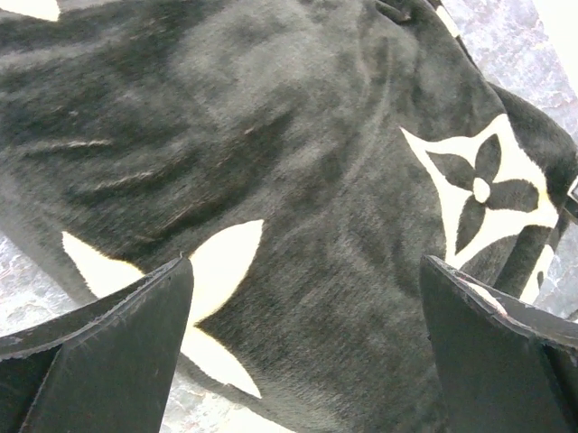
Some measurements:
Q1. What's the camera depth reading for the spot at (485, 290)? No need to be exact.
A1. 4 inches

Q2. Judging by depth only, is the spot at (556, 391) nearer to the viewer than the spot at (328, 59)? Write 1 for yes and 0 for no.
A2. 1

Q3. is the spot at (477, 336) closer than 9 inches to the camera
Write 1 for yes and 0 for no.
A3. 1

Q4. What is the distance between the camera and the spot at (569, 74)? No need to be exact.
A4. 25 inches

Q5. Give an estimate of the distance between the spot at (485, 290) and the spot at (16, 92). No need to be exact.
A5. 9 inches

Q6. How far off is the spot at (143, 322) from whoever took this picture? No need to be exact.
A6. 4 inches

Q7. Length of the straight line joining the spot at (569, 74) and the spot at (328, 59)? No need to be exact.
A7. 23 inches

